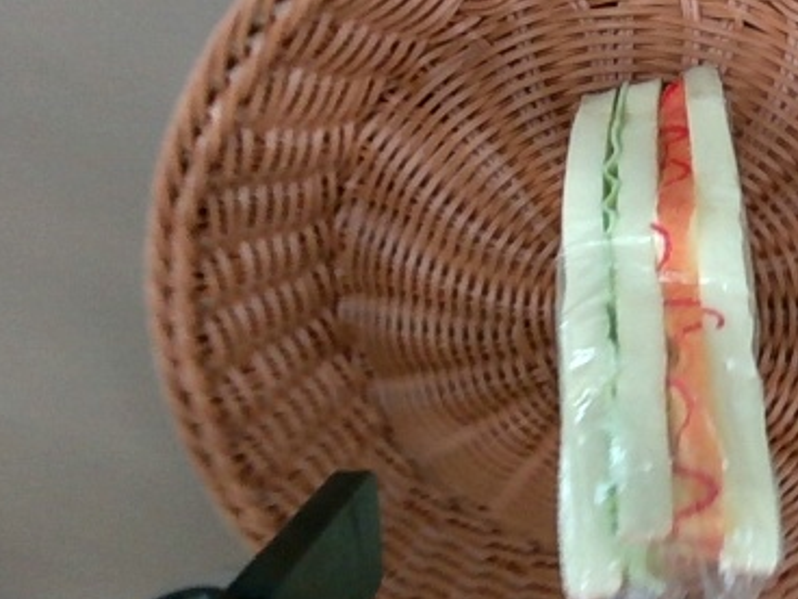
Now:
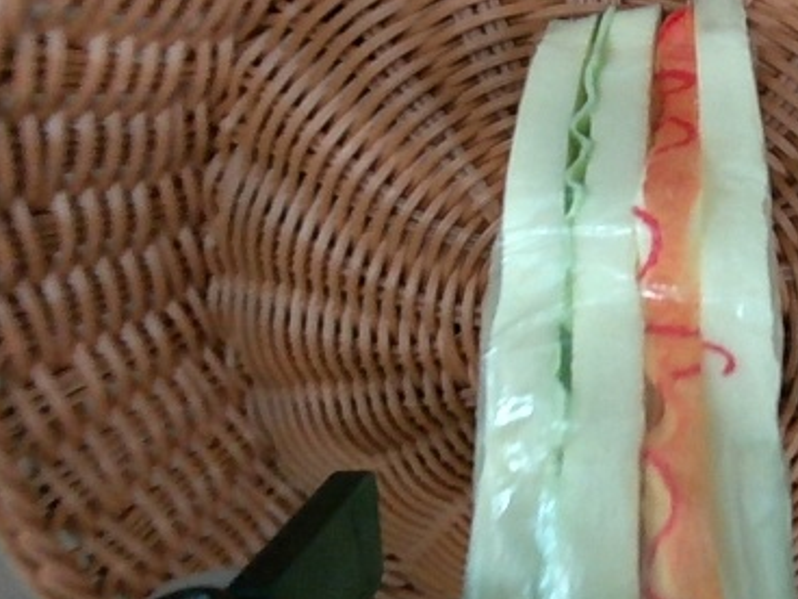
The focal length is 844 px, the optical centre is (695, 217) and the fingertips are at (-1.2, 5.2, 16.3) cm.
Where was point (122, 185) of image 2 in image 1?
[282, 234]
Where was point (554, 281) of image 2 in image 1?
[601, 275]
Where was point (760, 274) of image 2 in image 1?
[738, 262]
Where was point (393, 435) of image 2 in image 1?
[482, 408]
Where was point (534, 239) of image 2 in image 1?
[585, 249]
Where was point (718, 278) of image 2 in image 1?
[710, 266]
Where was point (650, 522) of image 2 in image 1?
[674, 422]
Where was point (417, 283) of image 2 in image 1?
[496, 291]
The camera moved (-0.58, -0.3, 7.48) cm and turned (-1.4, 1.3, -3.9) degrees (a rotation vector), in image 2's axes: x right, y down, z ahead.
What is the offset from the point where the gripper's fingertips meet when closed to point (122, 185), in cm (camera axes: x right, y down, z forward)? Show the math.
In image 1: (282, 234)
Lens distortion: small
With the camera's turn undone = (282, 234) rotated by (1.4, -1.3, 3.9) degrees = (258, 184)
Shift in x = 258 - 122 = 136 px
Pixels from centre = 258 - 695 = -437 px
Depth = (focal length * move right - pixels from centre * move ahead) / shift = (844 * (-0.58) - (-437) * 7.48) / 136 = (-489.52 - (-3268.76)) / 136 = 2779.24 / 136 = 20.4 cm
Right of the camera ~ -14.0 cm
Down from the camera ~ -0.8 cm
Offset = (right, down, depth) - fingertips = (-14.0, -0.8, 20.4) - (-1.2, 5.2, 16.3) = (-12.8, -6.0, 4.1) cm
Is that point where the fingertips would close? no
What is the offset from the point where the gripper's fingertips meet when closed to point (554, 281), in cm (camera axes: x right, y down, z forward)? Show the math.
In image 1: (601, 275)
Lens distortion: small
With the camera's turn undone = (601, 275) rotated by (1.4, -1.3, 3.9) degrees = (579, 247)
Shift in y = 247 - 281 = -34 px
Pixels from centre = 247 - 217 = 30 px
Depth = (focal length * move down - pixels from centre * move ahead) / shift = (844 * (-0.3) - 30 * 7.48) / (-34) = (-253.2 - 224.4) / (-34) = -477.6 / (-34) = 14.0 cm
Right of the camera = (x - centre x) * depth / focal length = (554 - 695) * 14.0 / 844 = -2.3 cm
Down from the camera = (y - centre y) * depth / focal length = (281 - 217) * 14.0 / 844 = 1.1 cm
Offset = (right, down, depth) - fingertips = (-2.3, 1.1, 14.0) - (-1.2, 5.2, 16.3) = (-1.1, -4.1, -2.3) cm
Is that point where the fingertips would close? no
